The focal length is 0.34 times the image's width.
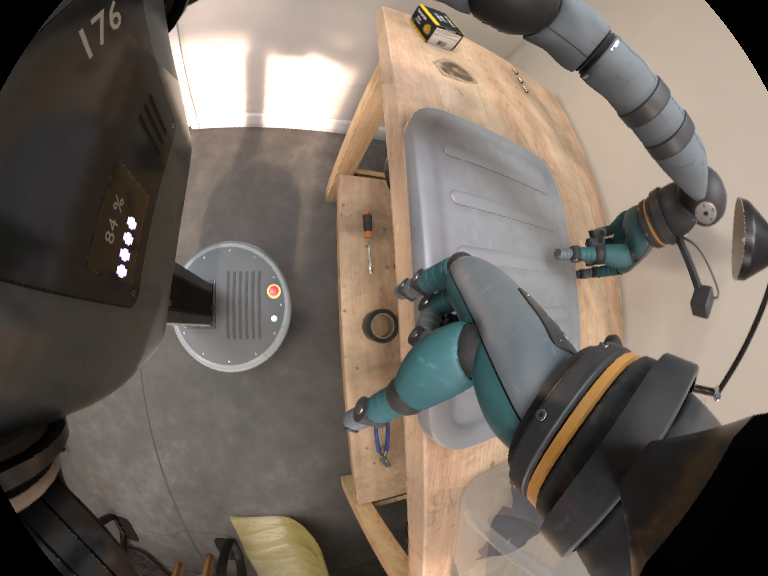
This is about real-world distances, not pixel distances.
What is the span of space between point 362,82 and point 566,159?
916mm

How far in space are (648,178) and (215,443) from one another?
172.2cm

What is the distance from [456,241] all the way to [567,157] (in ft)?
1.623

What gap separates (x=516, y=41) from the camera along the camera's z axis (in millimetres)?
600

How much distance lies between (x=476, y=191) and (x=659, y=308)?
22.74 inches

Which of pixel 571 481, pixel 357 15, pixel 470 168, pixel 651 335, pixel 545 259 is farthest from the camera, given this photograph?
pixel 357 15

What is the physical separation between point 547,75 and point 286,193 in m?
1.189

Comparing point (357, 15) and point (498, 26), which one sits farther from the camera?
point (357, 15)

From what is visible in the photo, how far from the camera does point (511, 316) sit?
0.085 metres

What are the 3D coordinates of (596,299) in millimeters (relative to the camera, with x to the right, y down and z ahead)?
(427, 23, 400)

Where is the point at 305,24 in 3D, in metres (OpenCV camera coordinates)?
(-0.281, -0.943, 0.554)

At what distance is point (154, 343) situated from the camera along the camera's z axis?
0.121 m

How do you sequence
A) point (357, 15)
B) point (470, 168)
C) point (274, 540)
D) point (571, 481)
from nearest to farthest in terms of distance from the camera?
1. point (571, 481)
2. point (470, 168)
3. point (357, 15)
4. point (274, 540)

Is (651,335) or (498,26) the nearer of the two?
(498,26)

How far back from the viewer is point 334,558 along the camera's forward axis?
2.796 ft

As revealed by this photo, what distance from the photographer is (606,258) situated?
9.22 inches

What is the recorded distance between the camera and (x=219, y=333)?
0.719m

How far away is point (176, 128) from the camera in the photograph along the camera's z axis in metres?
0.114

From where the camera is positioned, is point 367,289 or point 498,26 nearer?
point 498,26

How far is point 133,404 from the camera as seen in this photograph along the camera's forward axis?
0.678 metres

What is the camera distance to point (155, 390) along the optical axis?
742 millimetres

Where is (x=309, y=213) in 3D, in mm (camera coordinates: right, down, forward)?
(-337, -337, 1112)

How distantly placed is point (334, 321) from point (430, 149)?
92.1cm
